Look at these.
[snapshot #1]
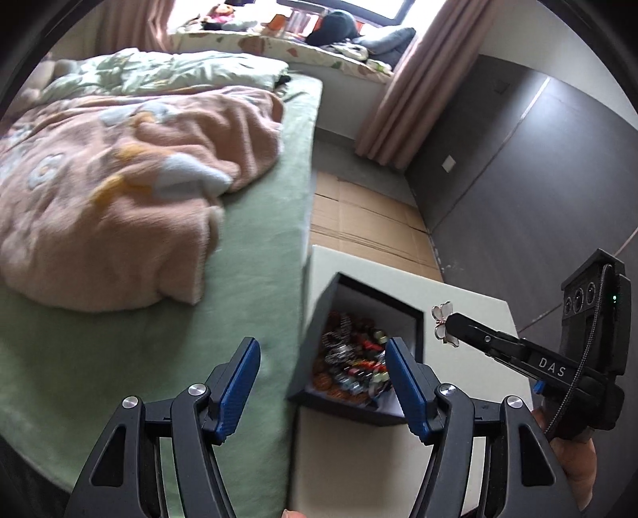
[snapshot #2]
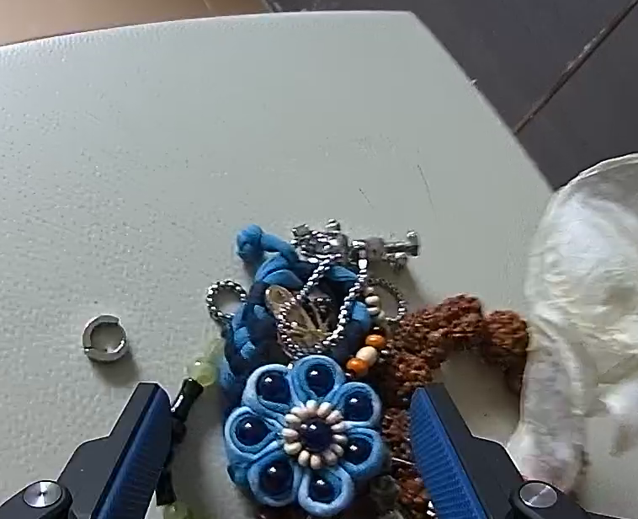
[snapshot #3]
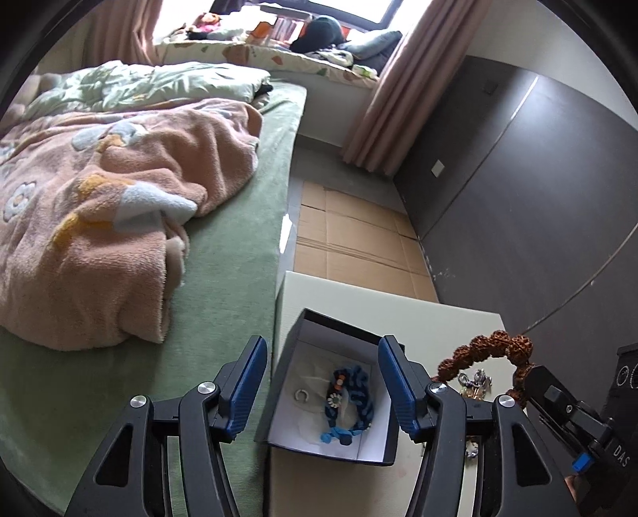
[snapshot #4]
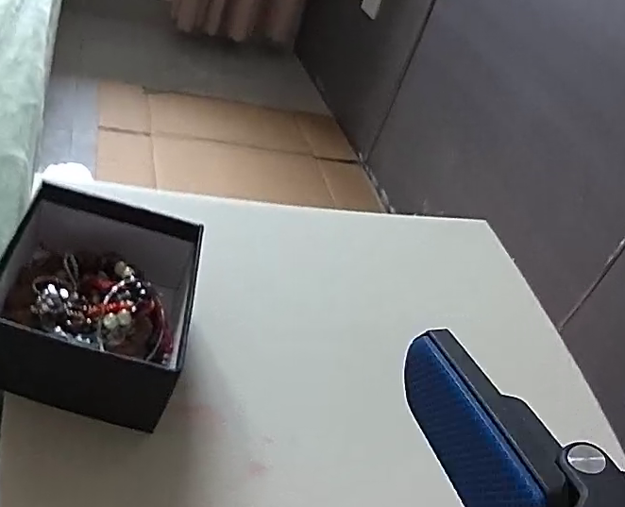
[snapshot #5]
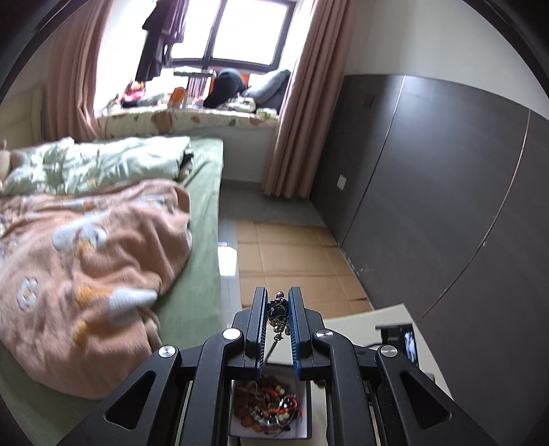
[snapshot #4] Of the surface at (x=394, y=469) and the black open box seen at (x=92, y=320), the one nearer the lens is the black open box seen at (x=92, y=320).
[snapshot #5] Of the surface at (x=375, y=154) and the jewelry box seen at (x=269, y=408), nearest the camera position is the jewelry box seen at (x=269, y=408).
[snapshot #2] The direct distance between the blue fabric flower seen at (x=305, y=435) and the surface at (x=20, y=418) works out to 7.3 cm.
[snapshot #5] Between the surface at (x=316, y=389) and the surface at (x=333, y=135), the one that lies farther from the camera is the surface at (x=333, y=135).
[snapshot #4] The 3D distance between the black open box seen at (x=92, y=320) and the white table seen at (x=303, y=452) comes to 14.2 cm.
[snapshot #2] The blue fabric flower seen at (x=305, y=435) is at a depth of 11.5 cm.
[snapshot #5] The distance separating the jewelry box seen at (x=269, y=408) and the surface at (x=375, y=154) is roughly 122.6 cm.
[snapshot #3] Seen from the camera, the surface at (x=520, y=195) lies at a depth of 66.8 cm.
